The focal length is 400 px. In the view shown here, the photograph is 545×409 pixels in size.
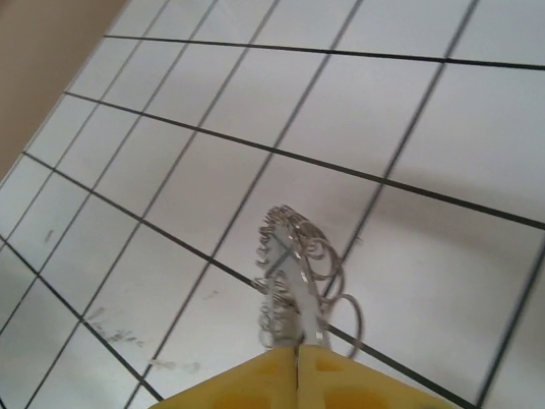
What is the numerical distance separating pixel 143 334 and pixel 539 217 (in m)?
0.279

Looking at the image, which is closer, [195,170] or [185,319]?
[185,319]

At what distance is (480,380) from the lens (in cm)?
18.8

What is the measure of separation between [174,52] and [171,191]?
198 mm

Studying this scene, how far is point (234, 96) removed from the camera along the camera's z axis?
15.09 inches

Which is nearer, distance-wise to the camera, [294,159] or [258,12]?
[294,159]

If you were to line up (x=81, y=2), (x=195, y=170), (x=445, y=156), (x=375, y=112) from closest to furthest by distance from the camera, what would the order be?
(x=445, y=156)
(x=375, y=112)
(x=195, y=170)
(x=81, y=2)

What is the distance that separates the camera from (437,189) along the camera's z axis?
24.2cm

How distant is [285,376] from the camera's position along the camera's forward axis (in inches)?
2.88

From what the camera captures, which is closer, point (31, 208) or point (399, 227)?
point (399, 227)

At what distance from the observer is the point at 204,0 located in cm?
49.3

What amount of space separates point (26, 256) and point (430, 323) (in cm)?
42.1

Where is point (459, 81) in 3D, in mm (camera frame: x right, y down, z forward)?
(126, -83, 268)

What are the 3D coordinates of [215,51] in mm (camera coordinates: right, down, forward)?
(-60, -161, 432)

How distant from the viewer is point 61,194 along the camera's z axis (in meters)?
0.462

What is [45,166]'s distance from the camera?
512 millimetres

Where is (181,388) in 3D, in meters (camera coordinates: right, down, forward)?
(-0.062, 0.126, 0.271)

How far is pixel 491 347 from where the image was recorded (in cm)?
19.2

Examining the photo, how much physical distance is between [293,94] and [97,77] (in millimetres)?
333

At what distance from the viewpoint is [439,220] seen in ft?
0.765

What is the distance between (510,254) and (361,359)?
0.324 feet

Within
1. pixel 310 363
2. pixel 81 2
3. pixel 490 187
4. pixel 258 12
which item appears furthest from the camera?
pixel 81 2

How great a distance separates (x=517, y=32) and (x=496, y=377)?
0.719ft
